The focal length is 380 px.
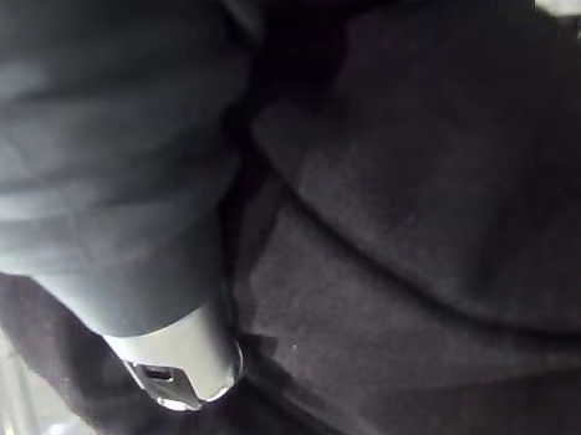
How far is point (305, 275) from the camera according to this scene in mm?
77

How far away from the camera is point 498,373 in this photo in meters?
0.08

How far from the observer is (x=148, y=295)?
0.07m

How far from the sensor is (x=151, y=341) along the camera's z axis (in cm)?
7.2

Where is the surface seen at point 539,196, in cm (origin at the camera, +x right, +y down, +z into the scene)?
(4.9, -0.4, 8.1)

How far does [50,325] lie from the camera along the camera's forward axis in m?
0.09

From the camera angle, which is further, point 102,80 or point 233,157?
point 233,157

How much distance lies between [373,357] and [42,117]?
0.07 meters

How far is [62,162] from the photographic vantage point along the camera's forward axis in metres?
0.05

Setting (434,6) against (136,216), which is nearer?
(136,216)

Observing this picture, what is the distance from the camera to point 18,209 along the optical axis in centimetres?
5.7

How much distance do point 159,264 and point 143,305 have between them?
0.01m

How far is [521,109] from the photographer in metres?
0.08

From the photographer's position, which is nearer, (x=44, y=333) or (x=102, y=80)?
(x=102, y=80)

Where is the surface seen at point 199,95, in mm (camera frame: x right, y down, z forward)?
(-14, -19, 60)

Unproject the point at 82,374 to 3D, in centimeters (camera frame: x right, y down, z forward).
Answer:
(-5.4, 4.1, 9.0)

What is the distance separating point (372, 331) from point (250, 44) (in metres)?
0.06

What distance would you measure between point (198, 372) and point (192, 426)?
0.04m

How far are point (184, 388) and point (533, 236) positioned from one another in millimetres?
78

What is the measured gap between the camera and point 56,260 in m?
0.06

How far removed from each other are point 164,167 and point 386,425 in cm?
6.6
